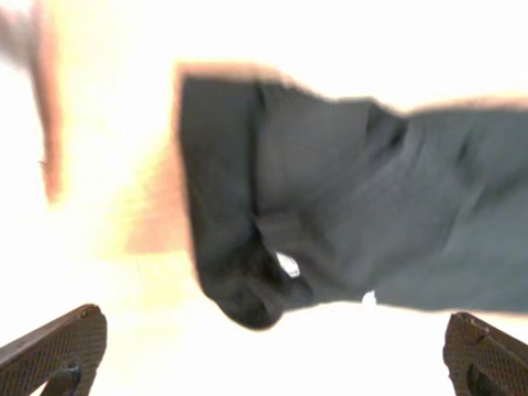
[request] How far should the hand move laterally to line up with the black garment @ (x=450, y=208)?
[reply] right by 15.7 centimetres
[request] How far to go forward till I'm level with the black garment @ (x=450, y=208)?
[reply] 21.6 centimetres
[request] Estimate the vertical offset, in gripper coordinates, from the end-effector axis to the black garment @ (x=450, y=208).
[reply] down by 7.8 centimetres
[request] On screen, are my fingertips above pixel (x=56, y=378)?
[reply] yes
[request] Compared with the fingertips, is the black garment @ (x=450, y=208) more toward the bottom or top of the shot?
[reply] top
